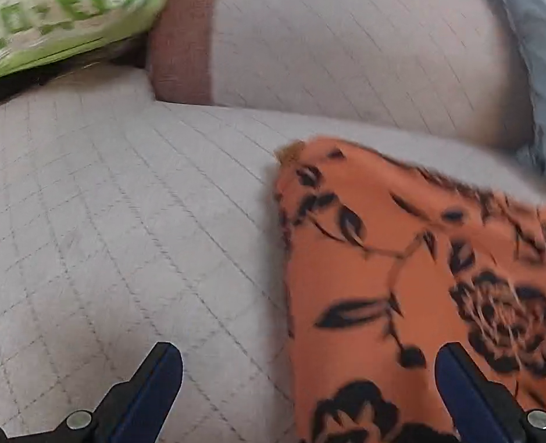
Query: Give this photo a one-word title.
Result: Fabric
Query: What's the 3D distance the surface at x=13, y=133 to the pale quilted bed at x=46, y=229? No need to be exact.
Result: 19 cm.
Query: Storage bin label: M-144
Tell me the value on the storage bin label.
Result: The storage bin label reads M-144.
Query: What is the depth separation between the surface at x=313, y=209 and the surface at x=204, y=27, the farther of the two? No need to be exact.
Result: 18 cm.
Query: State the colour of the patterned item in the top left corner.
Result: The item in the top left corner is green and white.
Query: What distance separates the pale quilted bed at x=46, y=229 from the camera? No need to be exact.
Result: 24 cm.
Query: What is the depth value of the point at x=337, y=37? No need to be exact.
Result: 38 cm.
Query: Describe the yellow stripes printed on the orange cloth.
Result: The orange cloth has no yellow stripes; it has a dark pattern of flowers and leaves.
